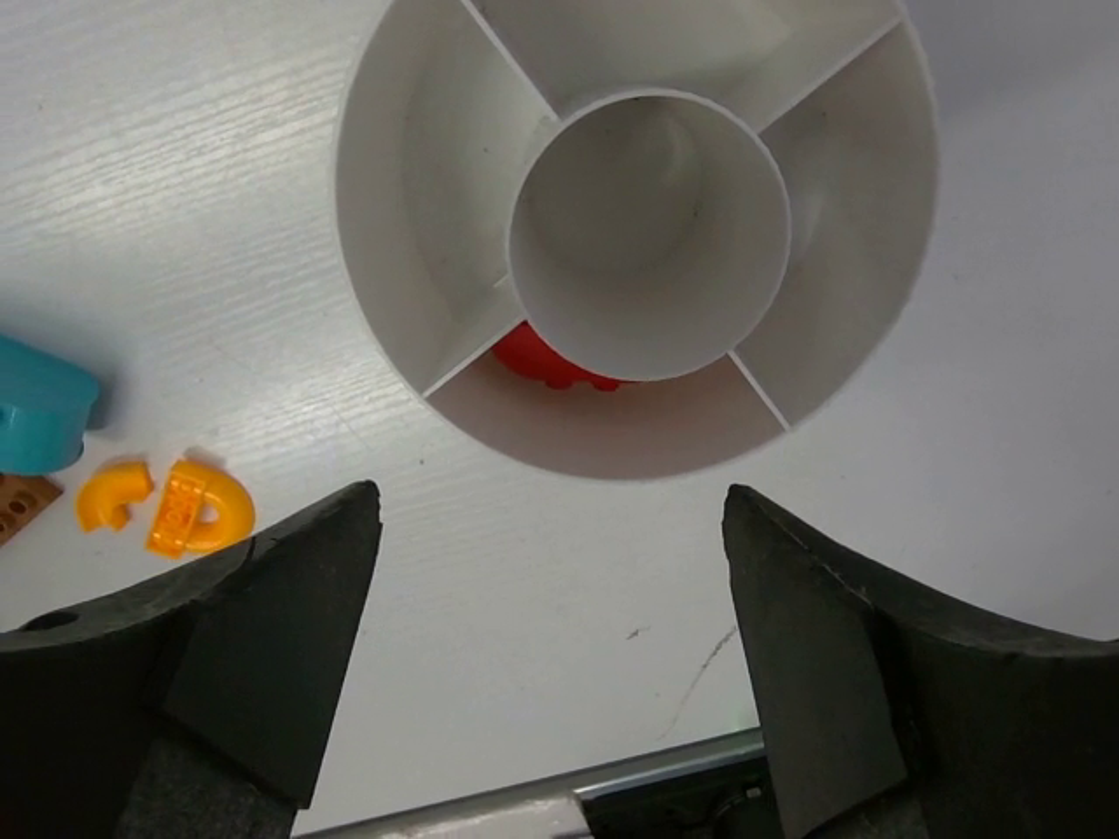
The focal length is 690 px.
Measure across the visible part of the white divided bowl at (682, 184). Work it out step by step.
Physical span ≈ 14.8 cm
Opposite edges: (340, 239), (927, 239)
Span in pixels = 927 − 340 = 587 px
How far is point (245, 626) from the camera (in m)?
0.092
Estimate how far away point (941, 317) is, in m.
0.282
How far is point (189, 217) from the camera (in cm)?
25.6
